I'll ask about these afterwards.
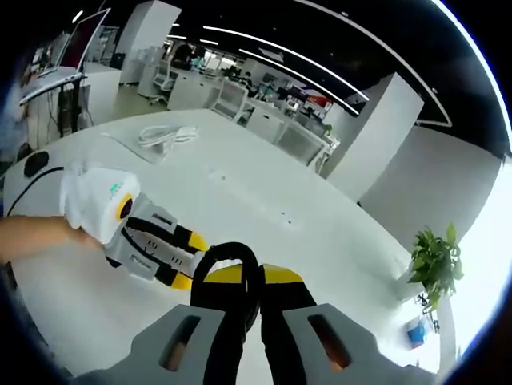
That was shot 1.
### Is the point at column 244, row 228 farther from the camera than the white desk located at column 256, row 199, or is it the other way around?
the white desk located at column 256, row 199

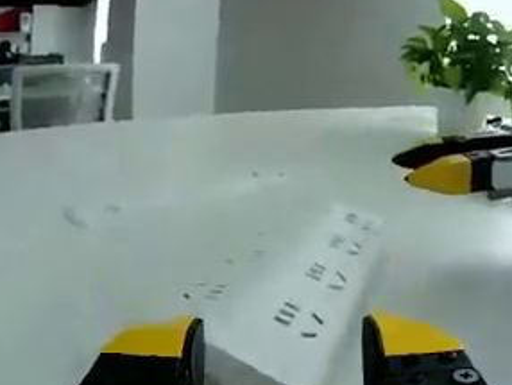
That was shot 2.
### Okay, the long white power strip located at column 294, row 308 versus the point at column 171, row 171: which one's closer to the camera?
the long white power strip located at column 294, row 308

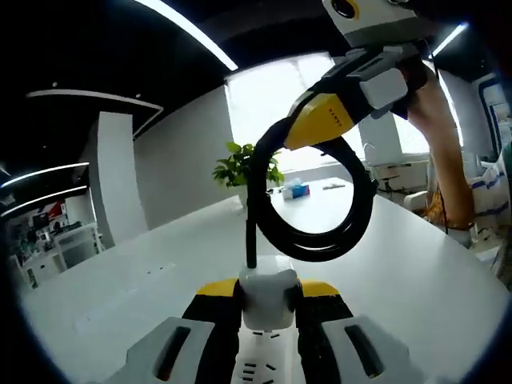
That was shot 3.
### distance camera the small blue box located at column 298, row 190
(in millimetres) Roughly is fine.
950 mm

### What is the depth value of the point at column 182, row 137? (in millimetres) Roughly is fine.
2454 mm

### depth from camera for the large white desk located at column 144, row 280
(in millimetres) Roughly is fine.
264 mm

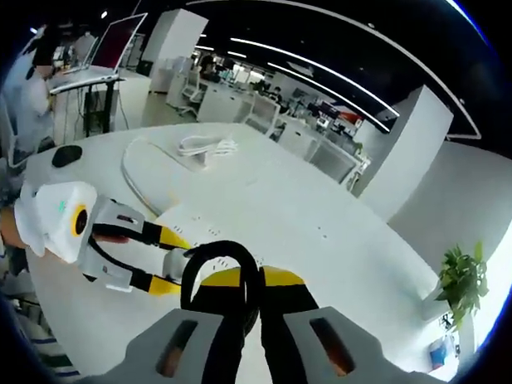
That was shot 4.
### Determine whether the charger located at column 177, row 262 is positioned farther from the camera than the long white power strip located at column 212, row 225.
no

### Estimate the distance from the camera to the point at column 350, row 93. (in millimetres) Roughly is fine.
3706 mm

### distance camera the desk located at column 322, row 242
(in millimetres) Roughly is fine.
464 mm

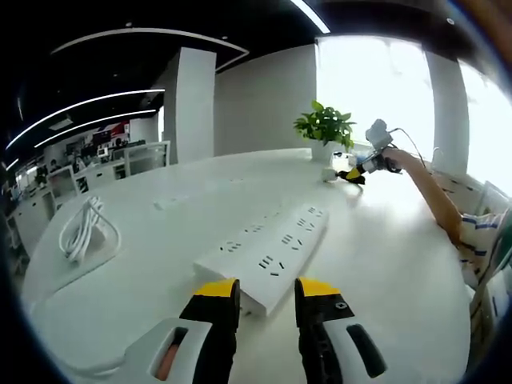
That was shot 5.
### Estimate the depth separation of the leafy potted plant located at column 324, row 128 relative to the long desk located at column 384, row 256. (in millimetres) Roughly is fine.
626 mm

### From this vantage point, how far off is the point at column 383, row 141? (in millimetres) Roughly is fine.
348 mm

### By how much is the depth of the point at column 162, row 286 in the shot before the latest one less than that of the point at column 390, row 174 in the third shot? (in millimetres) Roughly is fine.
1515 mm

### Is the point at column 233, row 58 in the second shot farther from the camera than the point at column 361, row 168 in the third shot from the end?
yes

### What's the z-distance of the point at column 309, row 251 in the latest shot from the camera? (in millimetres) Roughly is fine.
188 mm

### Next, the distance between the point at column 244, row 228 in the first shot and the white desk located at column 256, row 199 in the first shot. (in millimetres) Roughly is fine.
132 mm

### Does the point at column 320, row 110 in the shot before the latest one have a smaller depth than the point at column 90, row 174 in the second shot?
no

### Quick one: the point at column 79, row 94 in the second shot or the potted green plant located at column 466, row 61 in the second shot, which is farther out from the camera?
the point at column 79, row 94 in the second shot

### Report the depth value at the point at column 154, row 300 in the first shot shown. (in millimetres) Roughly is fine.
178 mm

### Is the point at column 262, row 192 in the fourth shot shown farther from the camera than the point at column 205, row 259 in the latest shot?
yes

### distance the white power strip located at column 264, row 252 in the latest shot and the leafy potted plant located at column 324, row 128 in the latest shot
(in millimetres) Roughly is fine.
854 mm

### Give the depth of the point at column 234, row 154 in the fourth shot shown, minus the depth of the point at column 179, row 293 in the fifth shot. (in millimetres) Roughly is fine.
543 mm

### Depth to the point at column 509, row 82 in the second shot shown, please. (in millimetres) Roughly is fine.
734 mm

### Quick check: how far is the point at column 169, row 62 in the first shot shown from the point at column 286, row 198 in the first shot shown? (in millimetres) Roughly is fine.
3394 mm

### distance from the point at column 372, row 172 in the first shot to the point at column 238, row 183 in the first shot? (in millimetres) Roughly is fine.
2610 mm

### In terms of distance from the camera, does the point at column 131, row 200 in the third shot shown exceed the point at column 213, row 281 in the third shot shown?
yes

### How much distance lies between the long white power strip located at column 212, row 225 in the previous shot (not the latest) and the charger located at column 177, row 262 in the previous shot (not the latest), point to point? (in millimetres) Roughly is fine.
148 mm

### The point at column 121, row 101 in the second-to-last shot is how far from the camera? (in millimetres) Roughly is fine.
1308 mm

